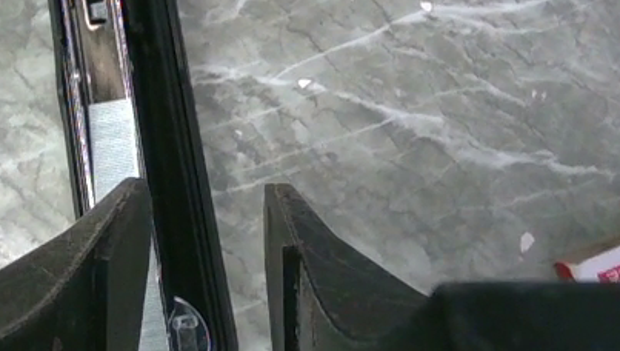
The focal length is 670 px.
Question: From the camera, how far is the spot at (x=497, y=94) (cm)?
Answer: About 20.2 cm

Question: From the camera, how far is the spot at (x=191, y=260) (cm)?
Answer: About 18.7 cm

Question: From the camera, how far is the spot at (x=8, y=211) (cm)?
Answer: About 19.8 cm

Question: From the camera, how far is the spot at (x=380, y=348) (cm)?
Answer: About 4.7 cm

